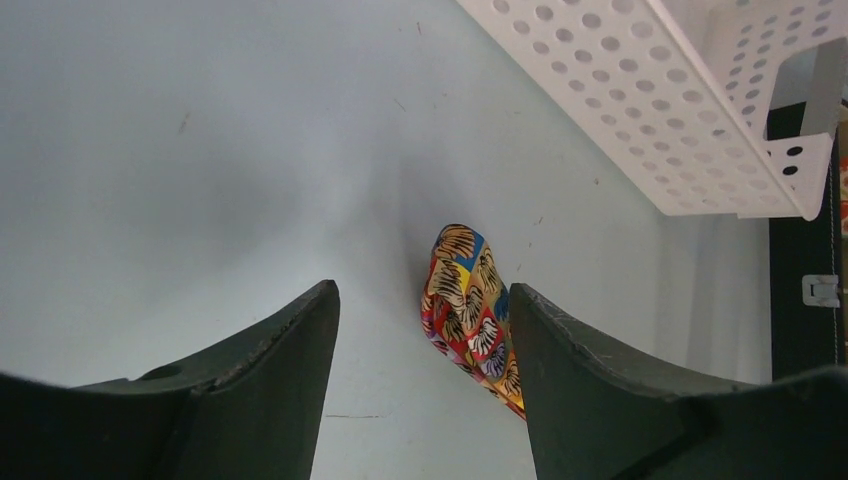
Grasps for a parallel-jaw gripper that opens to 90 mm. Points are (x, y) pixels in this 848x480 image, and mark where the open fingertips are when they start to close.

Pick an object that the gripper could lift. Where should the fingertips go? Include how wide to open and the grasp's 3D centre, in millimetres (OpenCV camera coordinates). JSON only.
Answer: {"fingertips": [[404, 374], [504, 258]], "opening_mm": 74, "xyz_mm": [14, 32, 196]}

